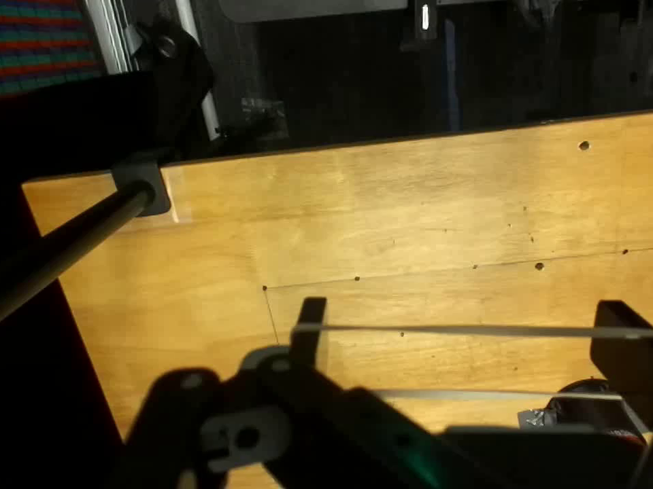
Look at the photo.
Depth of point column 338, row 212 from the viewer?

51.7 cm

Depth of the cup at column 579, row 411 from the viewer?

56.9 cm

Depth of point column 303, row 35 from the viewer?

135.3 cm

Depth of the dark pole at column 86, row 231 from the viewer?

41.6 cm

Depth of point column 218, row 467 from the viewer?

11.3 cm

